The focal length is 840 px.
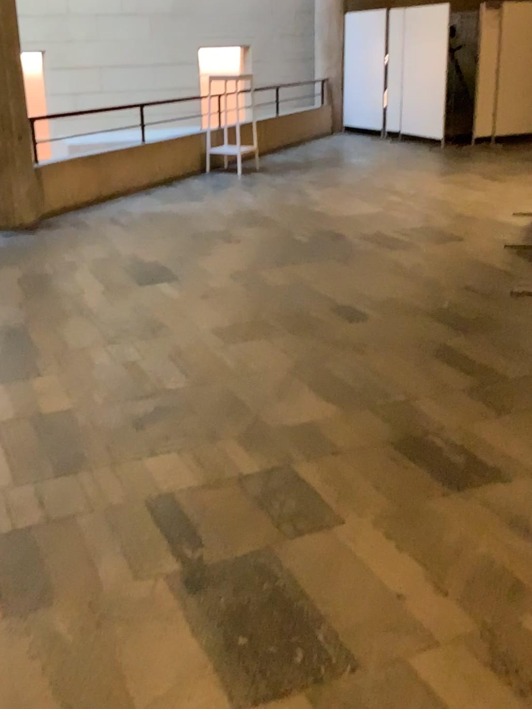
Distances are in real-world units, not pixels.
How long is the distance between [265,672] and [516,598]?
77 centimetres

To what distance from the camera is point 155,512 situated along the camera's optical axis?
9.40ft

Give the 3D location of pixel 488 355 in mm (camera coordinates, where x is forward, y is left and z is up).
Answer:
(4250, -1126, -3)

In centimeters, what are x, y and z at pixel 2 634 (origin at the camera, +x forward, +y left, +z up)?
(232, 72, -76)

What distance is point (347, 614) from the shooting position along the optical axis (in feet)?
7.80

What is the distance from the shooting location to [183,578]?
8.30 ft

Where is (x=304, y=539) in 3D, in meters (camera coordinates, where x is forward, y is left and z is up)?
(2.73, -0.12, -0.59)

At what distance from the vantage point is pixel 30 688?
213cm

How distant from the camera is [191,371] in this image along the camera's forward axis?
4108mm

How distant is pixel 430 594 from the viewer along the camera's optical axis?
96.6 inches

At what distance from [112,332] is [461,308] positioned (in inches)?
80.2

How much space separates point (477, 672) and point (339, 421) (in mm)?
1514

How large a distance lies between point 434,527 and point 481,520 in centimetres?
17

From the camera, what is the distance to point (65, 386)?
397cm

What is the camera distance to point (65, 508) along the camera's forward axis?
9.63 ft

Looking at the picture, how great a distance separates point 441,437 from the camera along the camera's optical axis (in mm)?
3419

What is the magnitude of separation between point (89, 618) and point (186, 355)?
2047mm
